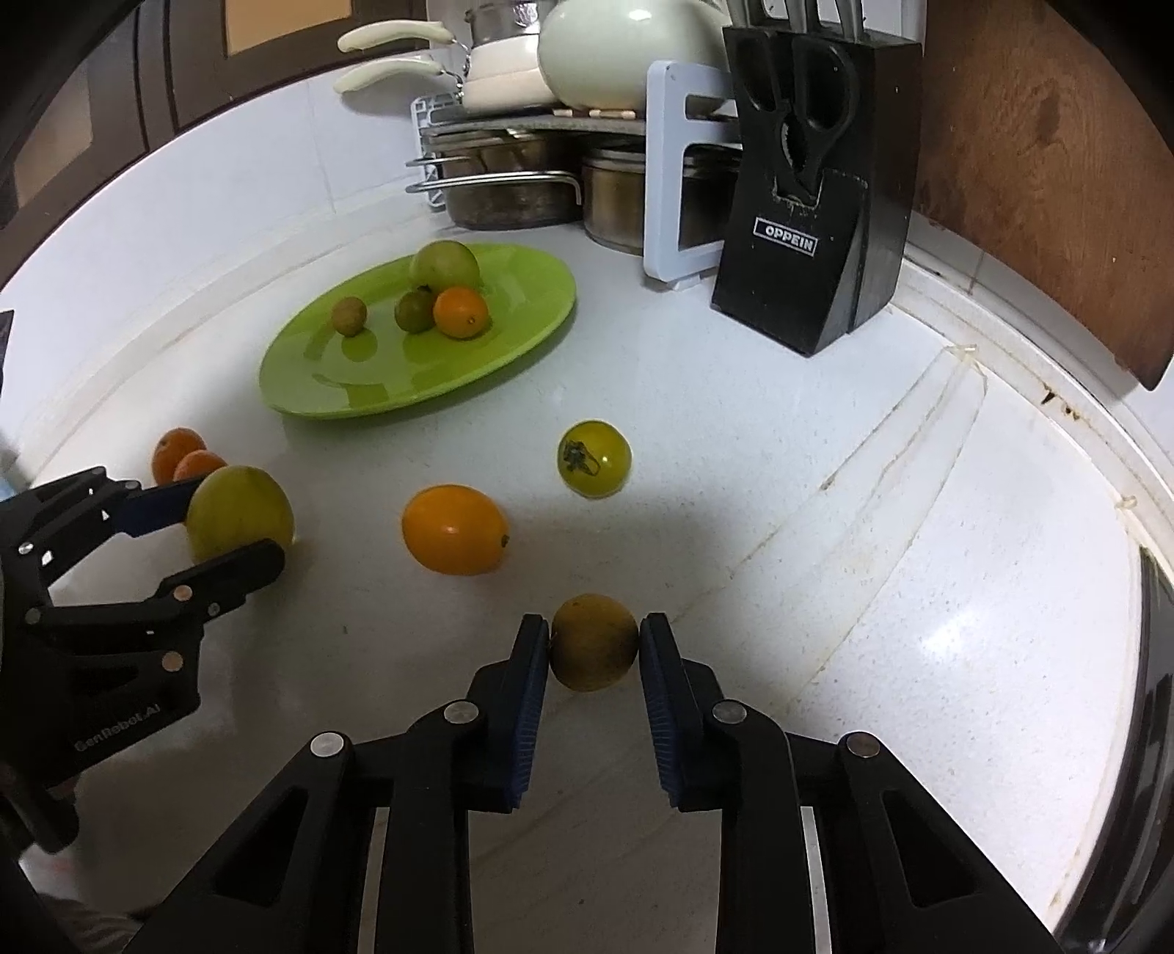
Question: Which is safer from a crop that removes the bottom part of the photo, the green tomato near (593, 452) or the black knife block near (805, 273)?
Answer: the black knife block

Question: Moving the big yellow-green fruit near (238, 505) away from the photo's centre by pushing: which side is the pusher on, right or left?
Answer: right

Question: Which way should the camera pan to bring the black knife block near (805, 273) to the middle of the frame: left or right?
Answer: right

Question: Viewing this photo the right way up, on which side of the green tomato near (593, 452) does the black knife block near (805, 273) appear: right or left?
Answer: right

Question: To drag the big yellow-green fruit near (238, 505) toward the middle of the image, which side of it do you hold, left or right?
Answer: right

